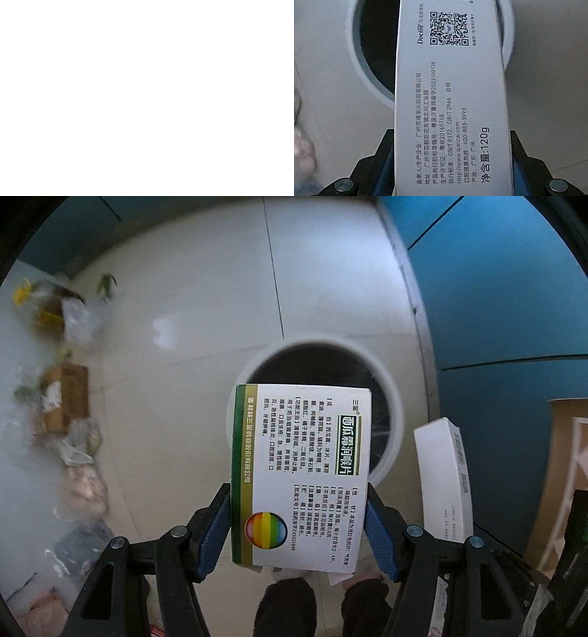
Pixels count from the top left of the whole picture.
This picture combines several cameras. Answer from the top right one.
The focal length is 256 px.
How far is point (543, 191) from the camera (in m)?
0.076
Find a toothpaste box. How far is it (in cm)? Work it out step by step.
Position in the image: (452, 101)
Endpoints: (394, 136), (510, 133)
Size in pixels = √((510 − 394)² + (136 − 133)²) = 116 px
Actual size ≈ 4.6 cm
Depth = focal length × actual size / size in pixels = 256 × 4.6 / 116 = 10.2 cm
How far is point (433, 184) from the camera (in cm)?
8.9
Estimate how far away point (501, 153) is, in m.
0.097
